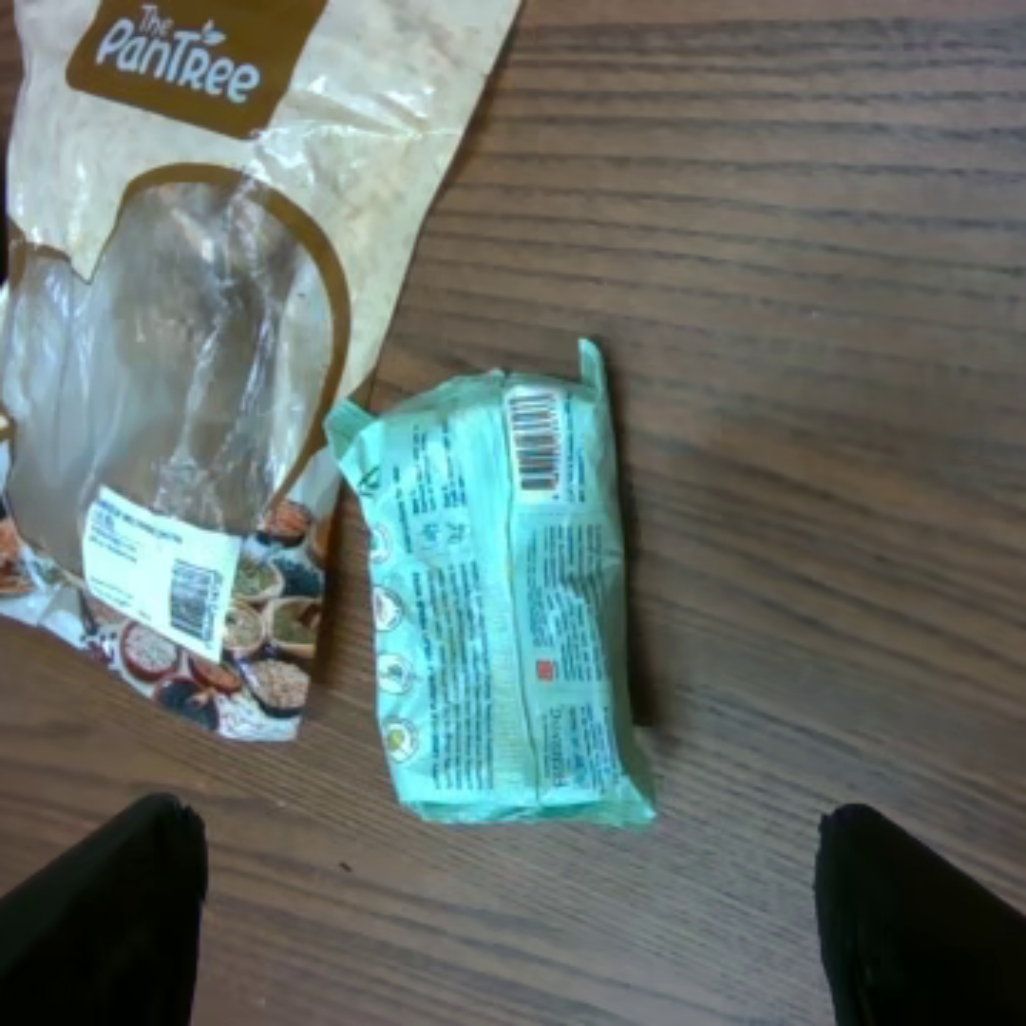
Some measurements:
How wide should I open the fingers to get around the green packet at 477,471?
about 65 millimetres

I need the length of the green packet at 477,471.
about 117 millimetres

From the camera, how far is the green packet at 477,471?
about 238 millimetres

